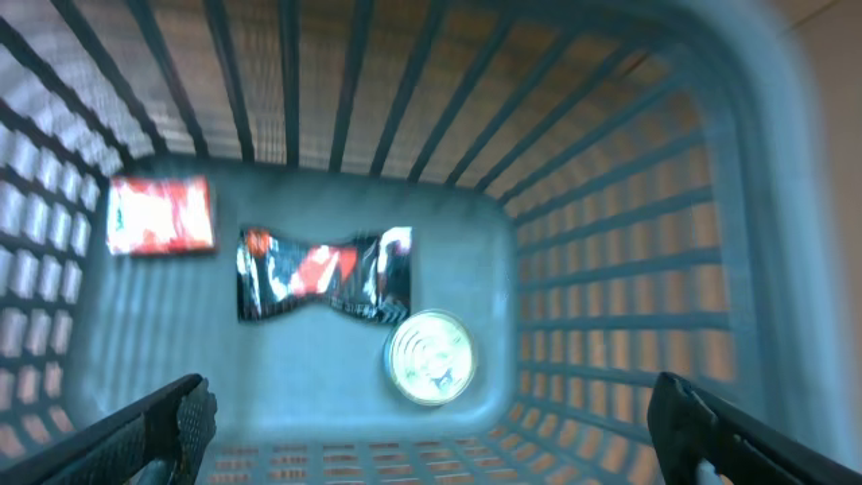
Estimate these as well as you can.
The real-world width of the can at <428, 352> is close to eight centimetres.
